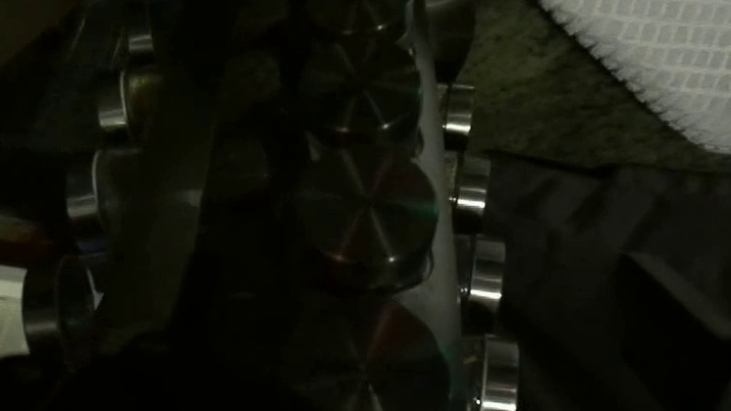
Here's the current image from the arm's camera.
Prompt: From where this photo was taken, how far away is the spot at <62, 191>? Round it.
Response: about 56 centimetres

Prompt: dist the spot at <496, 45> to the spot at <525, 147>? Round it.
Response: about 10 centimetres

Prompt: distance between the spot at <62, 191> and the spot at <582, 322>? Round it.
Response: about 45 centimetres

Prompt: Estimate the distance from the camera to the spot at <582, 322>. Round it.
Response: about 63 centimetres

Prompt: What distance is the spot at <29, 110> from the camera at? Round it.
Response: about 51 centimetres

